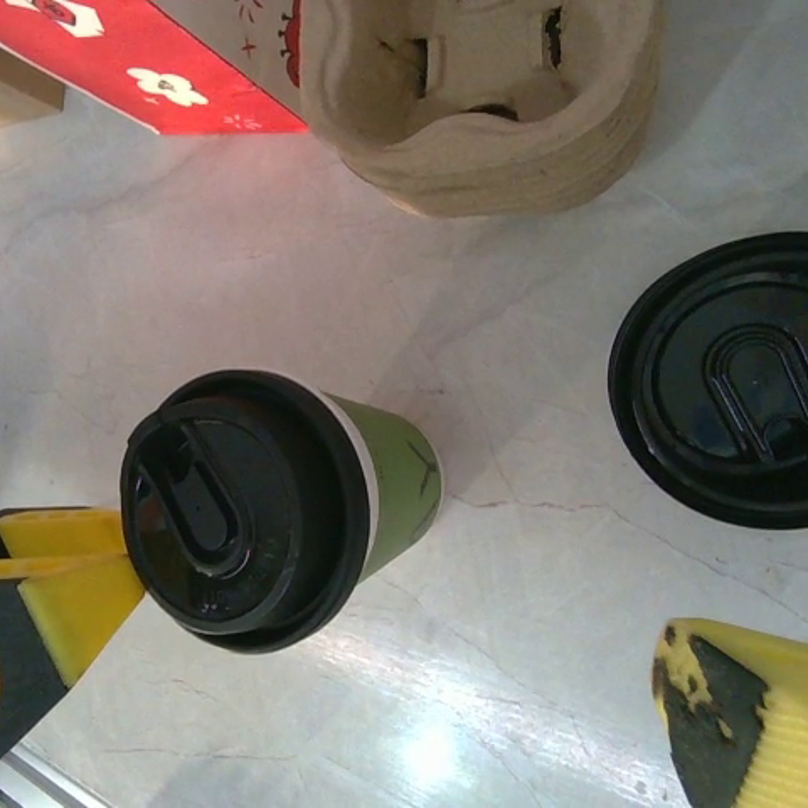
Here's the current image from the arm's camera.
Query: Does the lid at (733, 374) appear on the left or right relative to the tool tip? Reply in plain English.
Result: The lateral correction needed for the lid at (733, 374) is to the right.
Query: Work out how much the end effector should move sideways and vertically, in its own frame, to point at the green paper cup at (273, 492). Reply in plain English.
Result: To center the green paper cup at (273, 492) on the tool axis, the gripper moves 13 millimetres to the left and 37 millimetres down.
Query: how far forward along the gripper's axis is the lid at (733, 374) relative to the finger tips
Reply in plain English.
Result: The along-axis distance from the fingertips to the lid at (733, 374) works out to 131 millimetres.
